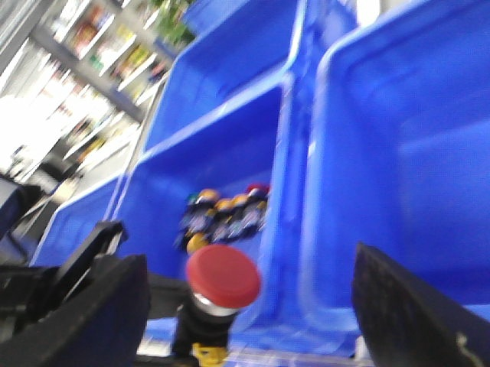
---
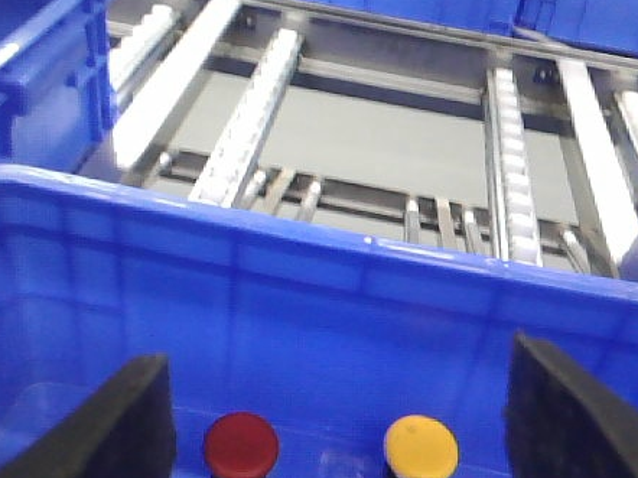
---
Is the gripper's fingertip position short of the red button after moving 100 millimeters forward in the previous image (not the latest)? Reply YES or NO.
NO
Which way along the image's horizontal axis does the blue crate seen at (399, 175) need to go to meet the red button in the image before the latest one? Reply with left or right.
left
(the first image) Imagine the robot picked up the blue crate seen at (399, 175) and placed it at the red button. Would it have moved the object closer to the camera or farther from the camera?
closer
